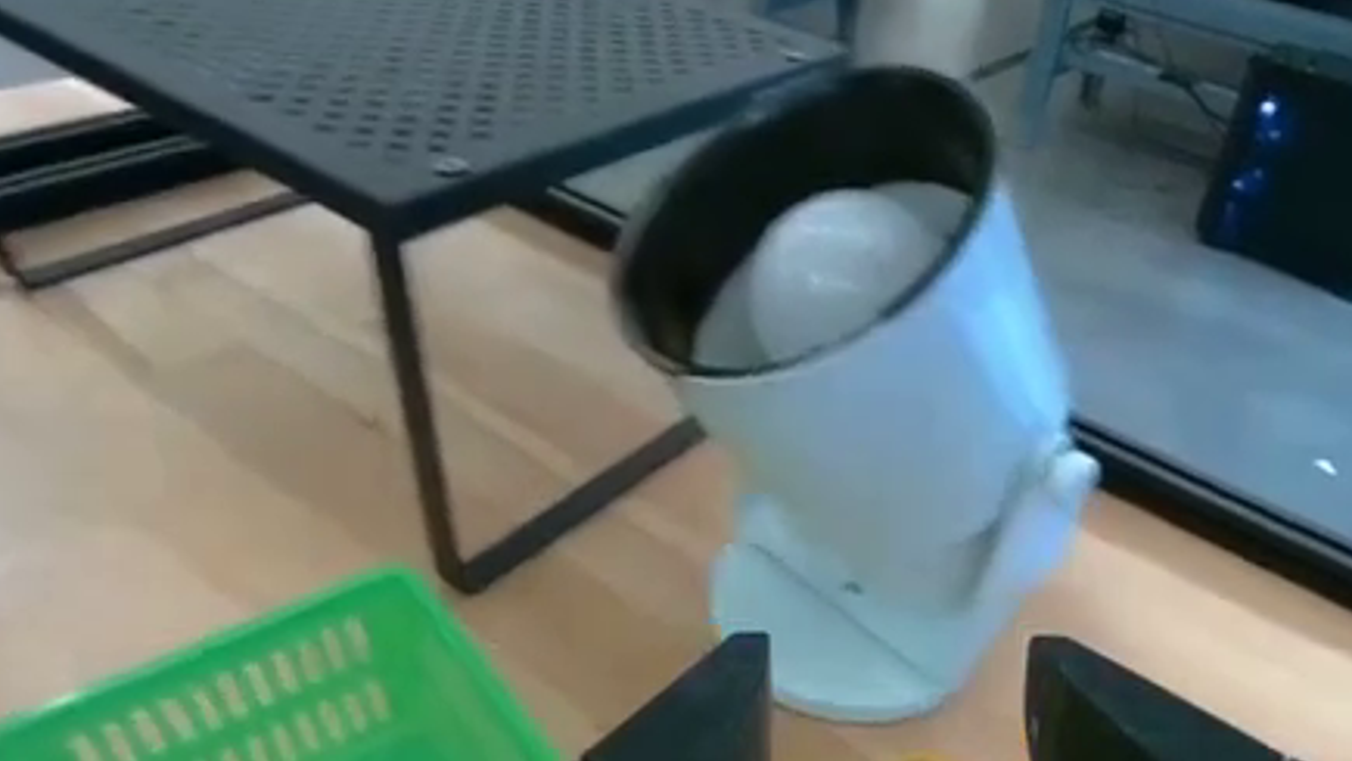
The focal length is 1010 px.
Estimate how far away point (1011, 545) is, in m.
0.305
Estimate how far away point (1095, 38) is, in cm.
312.7
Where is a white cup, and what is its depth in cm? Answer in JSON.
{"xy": [868, 374], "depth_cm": 23.7}
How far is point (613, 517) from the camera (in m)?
0.415
